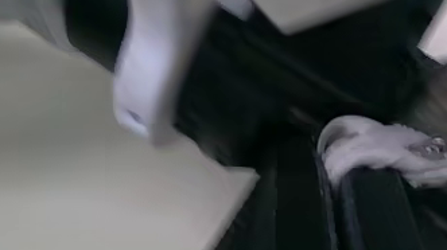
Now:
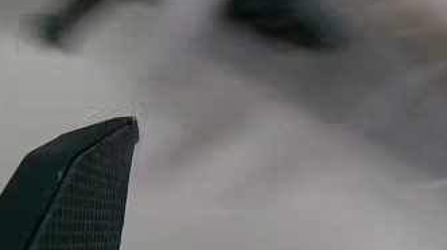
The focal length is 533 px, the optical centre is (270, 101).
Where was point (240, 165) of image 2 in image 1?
out of view
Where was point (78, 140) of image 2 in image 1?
on the gripper
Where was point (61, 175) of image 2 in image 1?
on the gripper
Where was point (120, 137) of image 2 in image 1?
on the gripper
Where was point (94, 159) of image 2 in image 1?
on the gripper
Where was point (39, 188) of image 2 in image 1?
on the gripper
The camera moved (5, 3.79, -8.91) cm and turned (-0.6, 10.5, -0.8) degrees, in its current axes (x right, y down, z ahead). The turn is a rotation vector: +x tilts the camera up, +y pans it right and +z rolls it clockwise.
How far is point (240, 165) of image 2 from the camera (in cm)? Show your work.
In image 1: out of view, so can't triangulate
Depth ≈ 26.1 cm
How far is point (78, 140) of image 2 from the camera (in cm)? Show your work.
In image 1: it moves with the camera, so can't triangulate
Depth ≈ 8.2 cm
